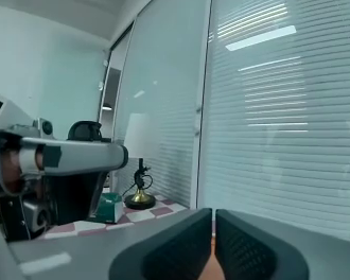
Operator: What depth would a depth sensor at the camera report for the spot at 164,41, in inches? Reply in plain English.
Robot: I'd estimate 36.9 inches.
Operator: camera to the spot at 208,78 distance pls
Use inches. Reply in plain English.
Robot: Somewhere near 25.0 inches.
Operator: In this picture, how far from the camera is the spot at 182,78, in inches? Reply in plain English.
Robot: I'd estimate 29.9 inches.
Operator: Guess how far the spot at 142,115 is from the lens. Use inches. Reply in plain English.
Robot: The depth is 25.1 inches.
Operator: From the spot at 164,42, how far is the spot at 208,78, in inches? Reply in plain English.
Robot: I get 20.2 inches.
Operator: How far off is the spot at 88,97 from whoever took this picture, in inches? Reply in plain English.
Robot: Looks like 83.8 inches.
